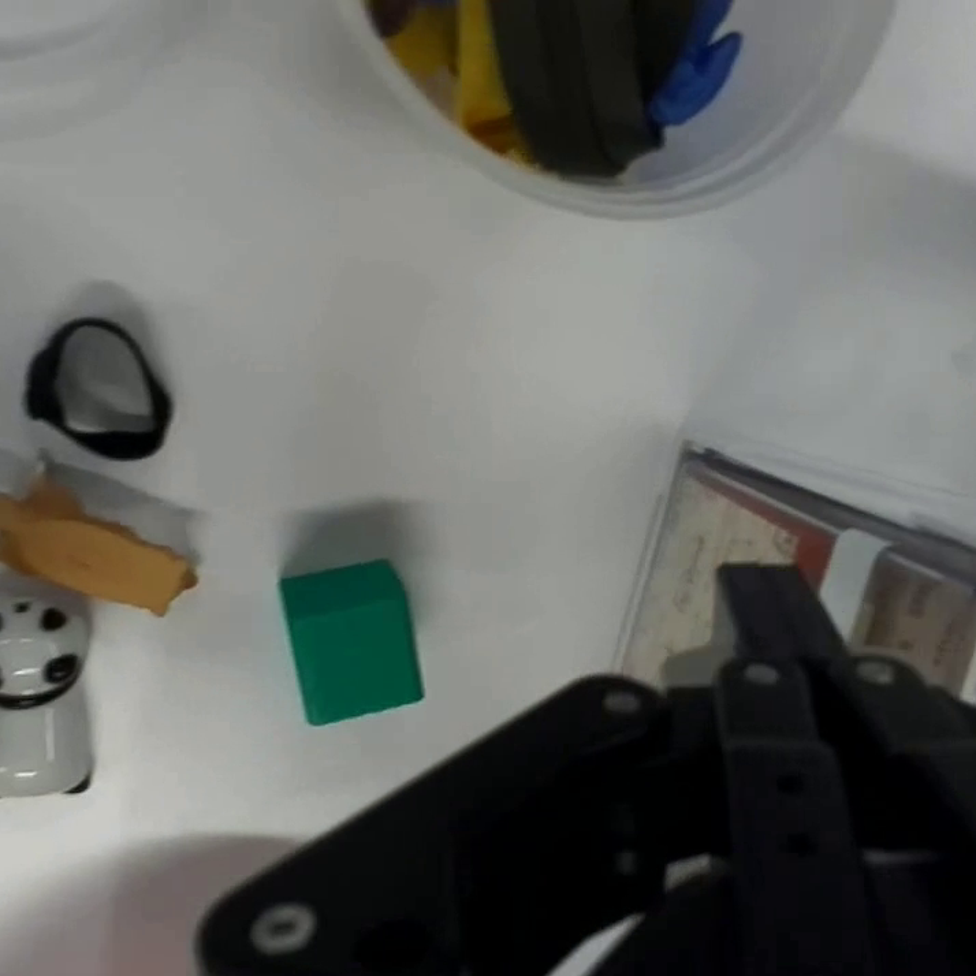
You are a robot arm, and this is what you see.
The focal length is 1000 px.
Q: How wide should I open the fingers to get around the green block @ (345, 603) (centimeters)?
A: The green block @ (345, 603): about 2.9 cm.
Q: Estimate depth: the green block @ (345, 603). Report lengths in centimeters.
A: Roughly 24.8 cm from the viewpoint.
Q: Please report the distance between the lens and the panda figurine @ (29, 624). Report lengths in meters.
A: I'd estimate 0.231 m.
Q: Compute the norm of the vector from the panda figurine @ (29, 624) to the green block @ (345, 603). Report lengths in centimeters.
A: 7.1 cm or so.
